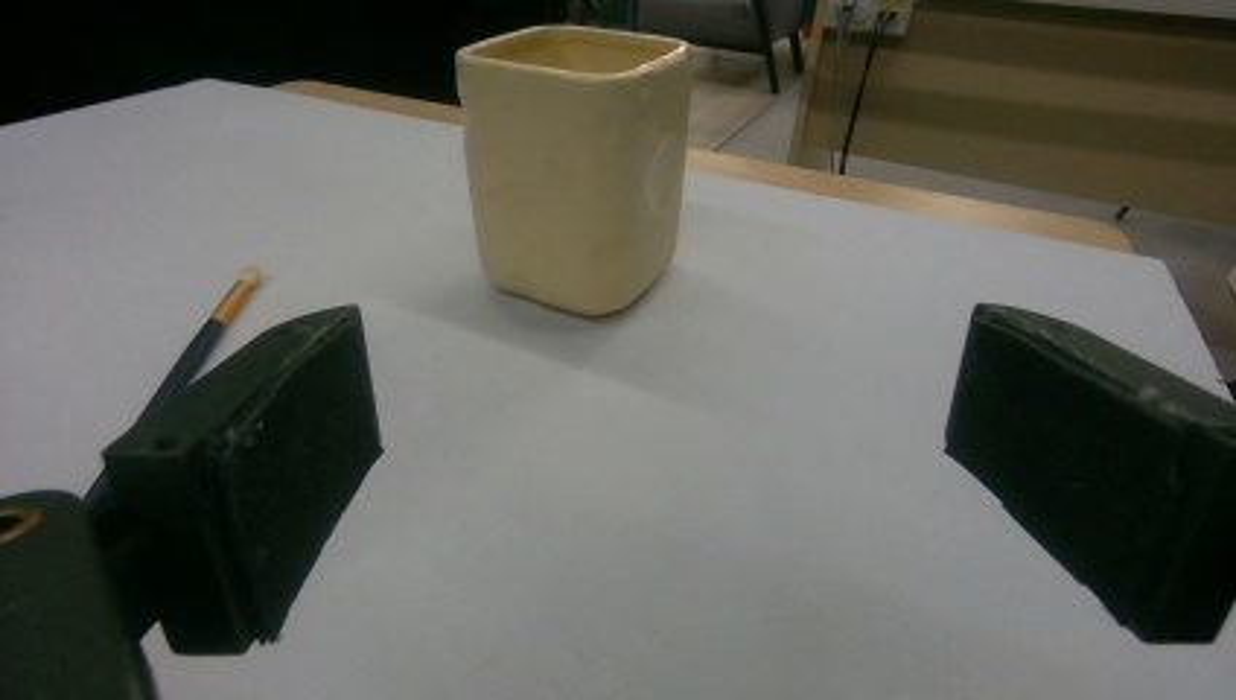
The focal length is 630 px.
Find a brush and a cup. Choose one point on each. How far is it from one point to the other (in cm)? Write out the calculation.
Brush: pixel (196, 351), depth ≈ 26.6 cm
Cup: pixel (575, 167), depth ≈ 25.3 cm
Offset across the image ≈ 17.8 cm
Depth offset = 26.6 − 25.3 = 1.3 cm
Distance = √(offset across the image² + depth offset²) = √(17.8² + 1.3²) = 17.8 cm
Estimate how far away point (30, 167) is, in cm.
44.4
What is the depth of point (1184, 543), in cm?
6.2
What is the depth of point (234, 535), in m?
0.062
